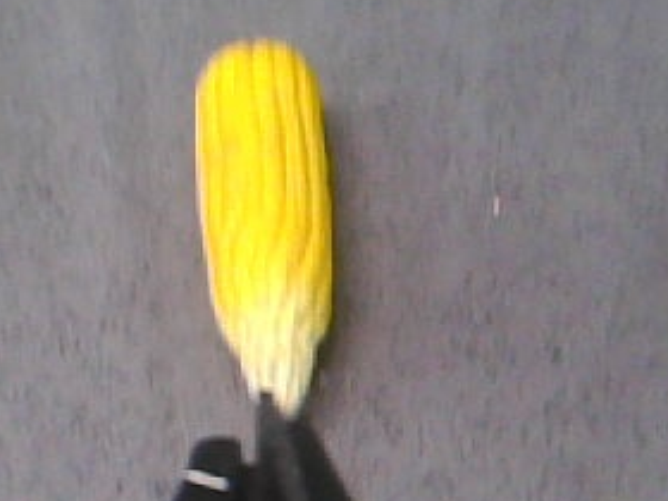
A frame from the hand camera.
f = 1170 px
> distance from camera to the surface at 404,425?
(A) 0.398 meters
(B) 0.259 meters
(A) 0.398 meters
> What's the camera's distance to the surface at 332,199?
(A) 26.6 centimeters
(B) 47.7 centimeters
(B) 47.7 centimeters
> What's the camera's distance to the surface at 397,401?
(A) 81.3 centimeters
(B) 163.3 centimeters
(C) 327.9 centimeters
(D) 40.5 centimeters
(D) 40.5 centimeters
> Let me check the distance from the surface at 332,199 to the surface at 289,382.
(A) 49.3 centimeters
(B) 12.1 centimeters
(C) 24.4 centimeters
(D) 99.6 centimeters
(B) 12.1 centimeters
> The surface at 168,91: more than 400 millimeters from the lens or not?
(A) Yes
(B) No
(A) Yes
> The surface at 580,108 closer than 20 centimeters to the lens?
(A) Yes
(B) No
(B) No
